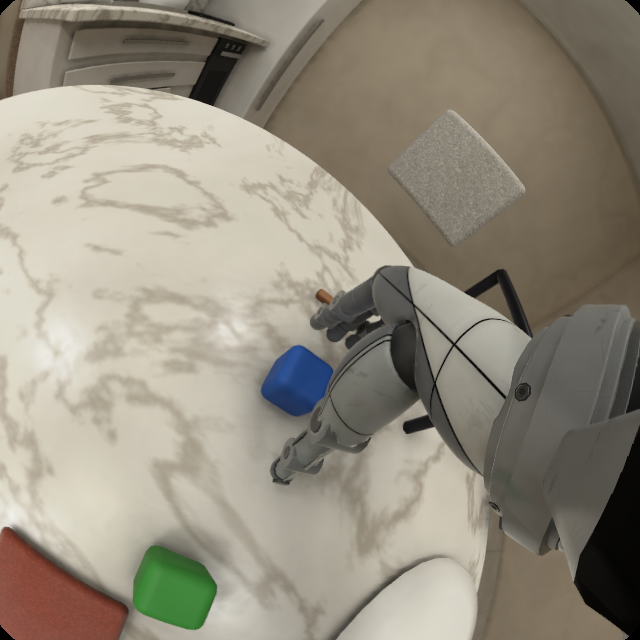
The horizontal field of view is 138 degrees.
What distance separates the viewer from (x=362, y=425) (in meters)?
0.094

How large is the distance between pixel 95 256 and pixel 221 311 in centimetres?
12.1

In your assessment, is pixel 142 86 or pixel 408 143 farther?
pixel 408 143

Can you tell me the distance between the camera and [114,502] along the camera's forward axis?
9.7cm

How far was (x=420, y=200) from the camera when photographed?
0.976m

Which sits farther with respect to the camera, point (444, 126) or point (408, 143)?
point (408, 143)

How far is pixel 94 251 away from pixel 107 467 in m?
0.163

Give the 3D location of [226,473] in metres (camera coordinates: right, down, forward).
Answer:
(-0.062, 0.102, 0.150)

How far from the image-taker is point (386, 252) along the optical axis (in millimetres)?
445

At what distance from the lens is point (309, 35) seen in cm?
106.9

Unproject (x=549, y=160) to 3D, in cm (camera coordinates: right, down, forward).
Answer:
(202.7, -140.9, 142.1)

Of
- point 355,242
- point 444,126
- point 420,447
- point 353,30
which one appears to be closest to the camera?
point 420,447

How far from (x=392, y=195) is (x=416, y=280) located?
2494 mm

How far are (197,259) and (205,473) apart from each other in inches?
6.86

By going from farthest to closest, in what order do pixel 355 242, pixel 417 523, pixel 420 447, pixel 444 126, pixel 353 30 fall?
pixel 353 30
pixel 444 126
pixel 355 242
pixel 420 447
pixel 417 523

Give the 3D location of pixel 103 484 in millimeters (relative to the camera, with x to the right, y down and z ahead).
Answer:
(-128, 97, 99)

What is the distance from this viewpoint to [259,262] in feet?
0.850

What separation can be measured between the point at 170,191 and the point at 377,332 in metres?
0.268

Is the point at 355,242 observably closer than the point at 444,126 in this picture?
Yes

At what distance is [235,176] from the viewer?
306mm

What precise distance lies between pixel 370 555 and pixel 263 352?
20.7cm

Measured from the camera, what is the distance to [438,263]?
2.550 meters

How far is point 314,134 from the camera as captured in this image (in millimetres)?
2010
